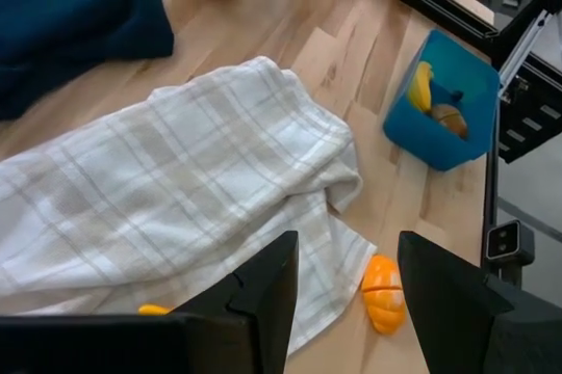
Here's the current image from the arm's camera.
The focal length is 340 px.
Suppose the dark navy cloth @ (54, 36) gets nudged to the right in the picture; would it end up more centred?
yes
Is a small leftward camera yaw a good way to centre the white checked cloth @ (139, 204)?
yes
